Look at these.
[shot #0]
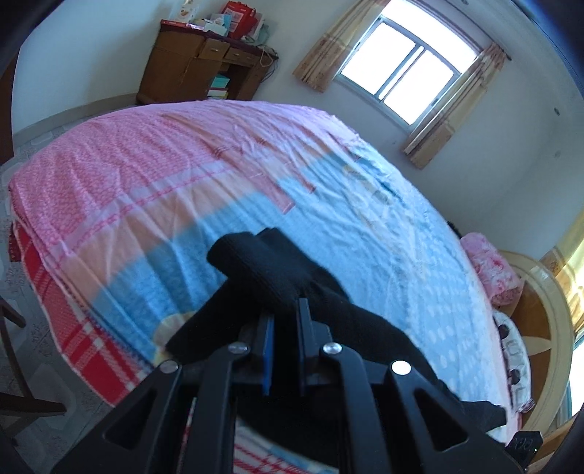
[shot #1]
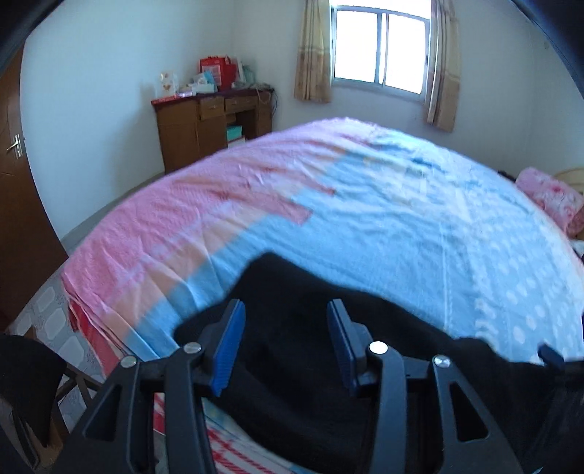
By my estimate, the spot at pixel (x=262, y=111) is 201.5 cm from the camera.
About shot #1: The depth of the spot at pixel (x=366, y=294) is 17.3 cm.
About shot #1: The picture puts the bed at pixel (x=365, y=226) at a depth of 30.5 cm.
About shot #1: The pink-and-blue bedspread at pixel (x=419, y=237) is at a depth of 30.0 cm.
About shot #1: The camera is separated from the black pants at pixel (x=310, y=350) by 14.2 cm.
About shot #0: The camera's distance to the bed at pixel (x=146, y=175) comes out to 19.5 cm.
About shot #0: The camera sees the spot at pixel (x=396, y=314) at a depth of 31.2 cm.
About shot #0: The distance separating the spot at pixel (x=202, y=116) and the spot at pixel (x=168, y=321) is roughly 35.7 cm.
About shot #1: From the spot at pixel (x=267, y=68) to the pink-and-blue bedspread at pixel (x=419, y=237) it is 258.0 cm.
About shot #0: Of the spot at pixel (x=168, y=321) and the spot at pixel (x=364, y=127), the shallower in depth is the spot at pixel (x=168, y=321).
